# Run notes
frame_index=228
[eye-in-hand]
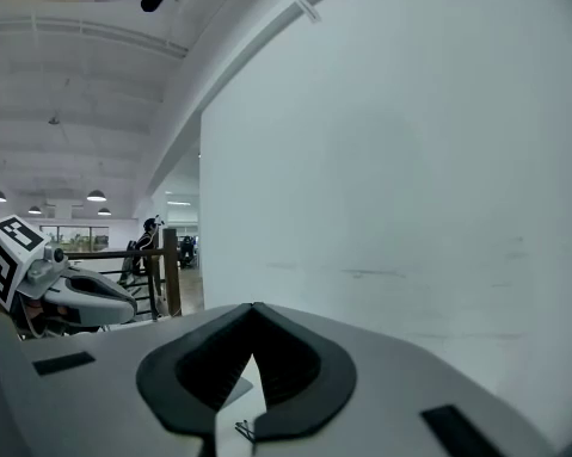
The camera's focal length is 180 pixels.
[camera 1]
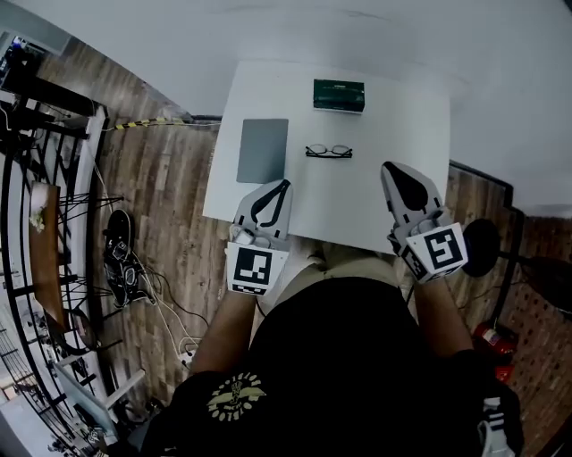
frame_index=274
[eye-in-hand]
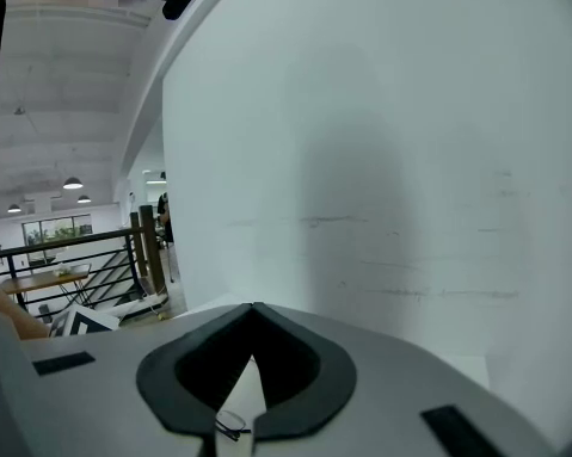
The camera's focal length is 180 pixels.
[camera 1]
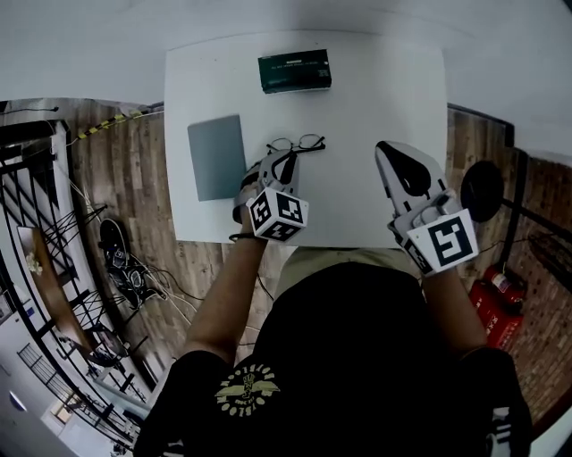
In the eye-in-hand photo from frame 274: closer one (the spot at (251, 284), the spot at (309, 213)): The spot at (309, 213)
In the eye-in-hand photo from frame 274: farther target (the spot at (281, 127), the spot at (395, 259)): The spot at (281, 127)
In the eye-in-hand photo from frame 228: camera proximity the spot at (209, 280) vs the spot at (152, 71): The spot at (209, 280)
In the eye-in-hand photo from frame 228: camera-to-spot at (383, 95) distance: 40.3cm
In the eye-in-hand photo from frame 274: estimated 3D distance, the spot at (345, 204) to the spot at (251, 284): 41.9cm
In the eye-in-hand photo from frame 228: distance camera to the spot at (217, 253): 97.3cm
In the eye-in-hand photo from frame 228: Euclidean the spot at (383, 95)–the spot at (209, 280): 122.2cm
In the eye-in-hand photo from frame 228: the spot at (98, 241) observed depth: 305.5cm
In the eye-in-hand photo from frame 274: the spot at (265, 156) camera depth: 48.1cm
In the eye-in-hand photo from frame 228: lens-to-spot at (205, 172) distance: 109.0cm
